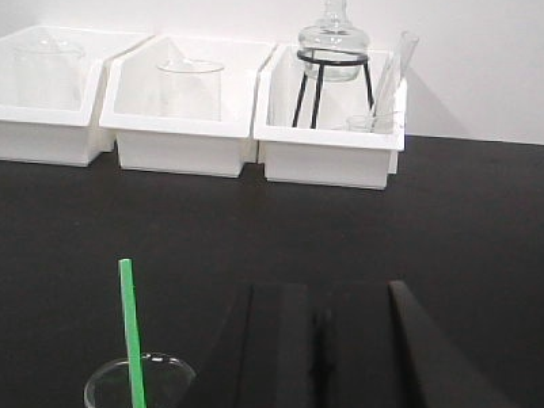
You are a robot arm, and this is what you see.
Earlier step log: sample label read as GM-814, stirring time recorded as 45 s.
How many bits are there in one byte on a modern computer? Eight bits
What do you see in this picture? Three white bins holding clear containers and a flask-like vessel on a black stand sit at the back of a dark surface, with a clear container holding a green stick in the foreground.
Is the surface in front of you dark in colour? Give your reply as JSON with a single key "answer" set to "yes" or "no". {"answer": "yes"}
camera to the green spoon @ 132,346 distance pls about 0.325 m
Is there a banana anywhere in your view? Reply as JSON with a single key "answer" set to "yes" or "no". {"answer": "no"}
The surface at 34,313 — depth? about 0.481 m
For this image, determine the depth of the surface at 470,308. about 0.499 m
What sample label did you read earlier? GM-814
